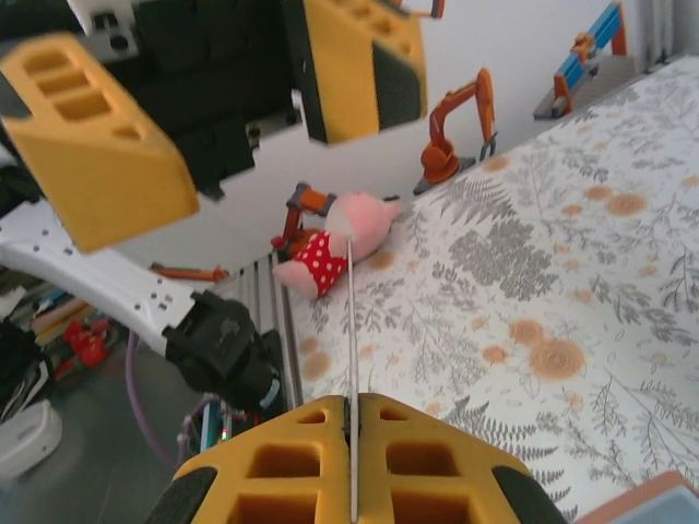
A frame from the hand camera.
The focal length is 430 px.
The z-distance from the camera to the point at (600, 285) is 16.8 inches.
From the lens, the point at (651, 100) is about 24.0 inches away.
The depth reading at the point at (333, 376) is 19.6 inches.
